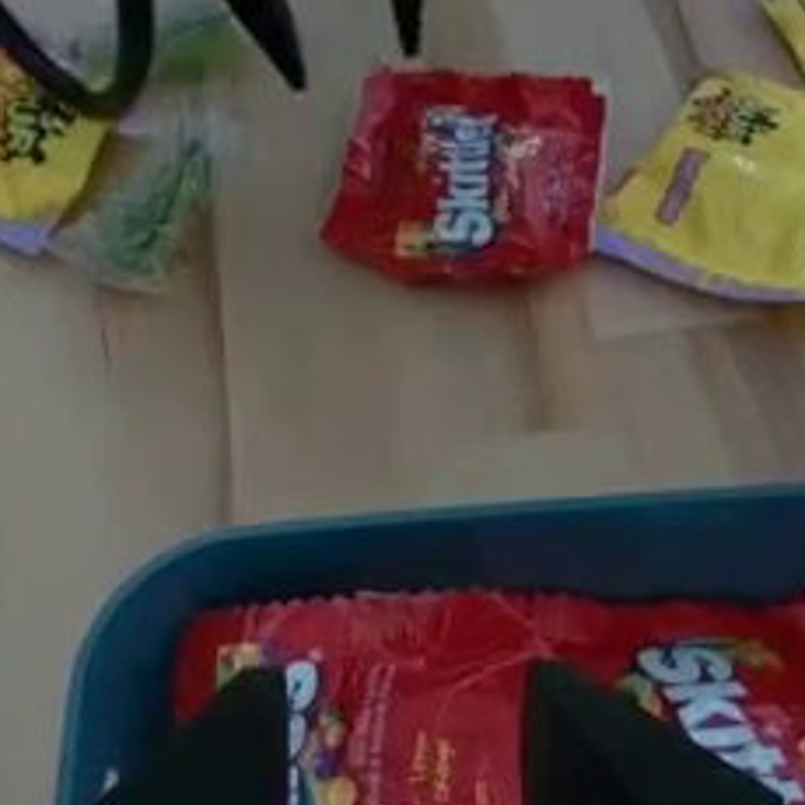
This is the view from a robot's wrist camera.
To reach the small teal plastic bin @ <736, 544>, the red packet @ <474, 155> would have to move horizontally in the image, toward the right.
The side of the image the red packet @ <474, 155> must move toward to reach the yellow packet @ <785, 201> is the right.
Toward the small teal plastic bin @ <736, 544>, the yellow packet @ <785, 201> must move in the image in this vertical direction: down.
In this shot, the vertical image direction of the small teal plastic bin @ <736, 544> with respect to the red packet @ <474, 155> is down.
the small teal plastic bin @ <736, 544> is the destination; in depth from the camera, the red packet @ <474, 155> goes closer
